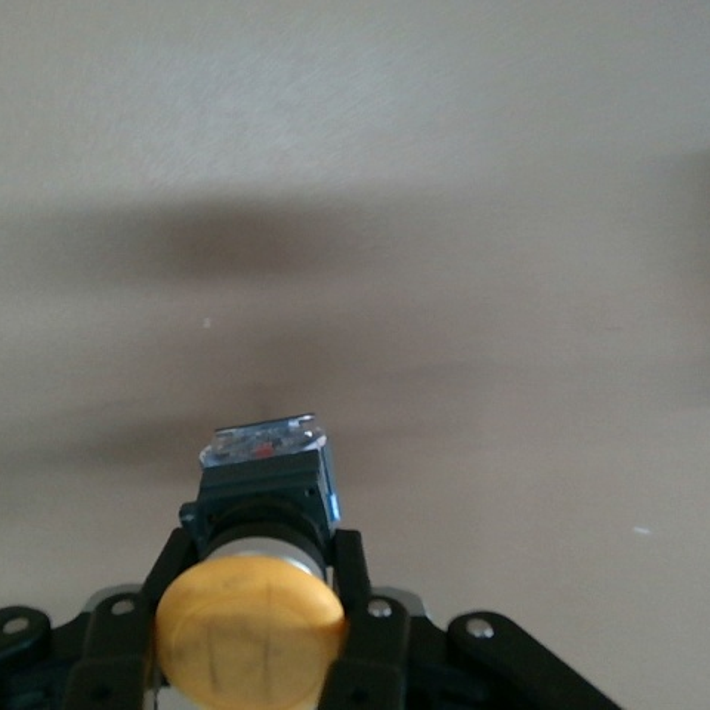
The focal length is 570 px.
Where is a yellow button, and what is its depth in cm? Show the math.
Pixel: (249, 627)
Endpoints: (156, 633), (342, 633)
Size in pixels = 342 - 156 = 186 px
Real size ~ 3.6 cm
Depth = focal length * real size / size in pixels = 570 * 3.6 / 186 = 11.0 cm
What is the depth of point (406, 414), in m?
0.24
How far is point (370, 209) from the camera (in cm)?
21.9
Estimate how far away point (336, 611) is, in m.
0.11
